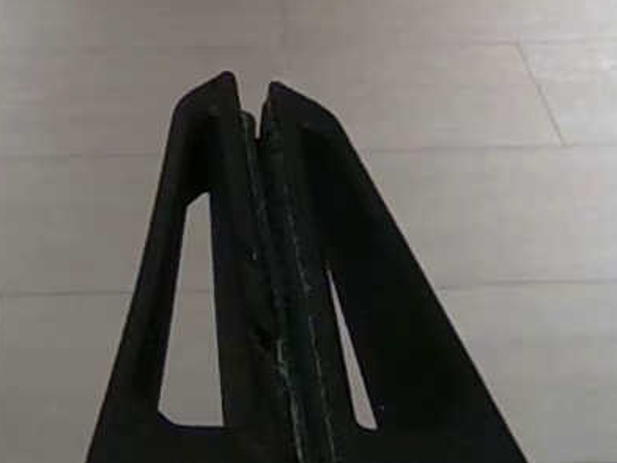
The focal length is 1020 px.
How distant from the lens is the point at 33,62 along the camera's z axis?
1.195 metres

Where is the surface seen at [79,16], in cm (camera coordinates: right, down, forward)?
(-29.5, -27.6, 127.0)

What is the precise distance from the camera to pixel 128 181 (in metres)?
1.066

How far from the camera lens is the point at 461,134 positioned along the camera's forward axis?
1162 millimetres

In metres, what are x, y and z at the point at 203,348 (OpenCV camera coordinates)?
(-0.090, 0.097, 0.859)

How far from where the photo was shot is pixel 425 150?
1136mm

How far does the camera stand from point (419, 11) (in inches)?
52.14

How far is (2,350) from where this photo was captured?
0.905 m

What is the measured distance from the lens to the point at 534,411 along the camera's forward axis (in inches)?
35.76

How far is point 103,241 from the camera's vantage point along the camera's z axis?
100.3 centimetres

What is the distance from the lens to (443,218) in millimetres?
1067
